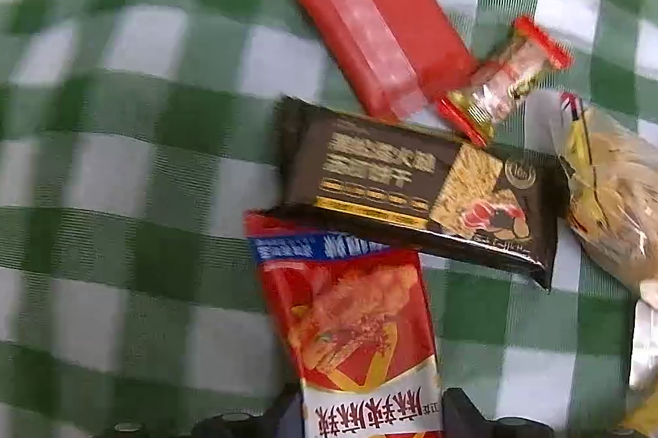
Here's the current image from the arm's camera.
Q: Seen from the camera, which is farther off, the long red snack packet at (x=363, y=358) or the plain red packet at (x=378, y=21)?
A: It's the plain red packet.
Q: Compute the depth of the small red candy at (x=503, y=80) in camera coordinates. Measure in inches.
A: It's roughly 6.8 in from the lens.
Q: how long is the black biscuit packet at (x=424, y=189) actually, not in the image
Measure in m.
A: close to 0.105 m
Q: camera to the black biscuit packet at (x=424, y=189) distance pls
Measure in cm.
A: 16.4 cm.
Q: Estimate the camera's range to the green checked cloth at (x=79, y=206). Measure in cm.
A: Around 15.4 cm.
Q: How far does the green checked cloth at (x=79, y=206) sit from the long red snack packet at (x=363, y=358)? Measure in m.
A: Around 0.115 m.
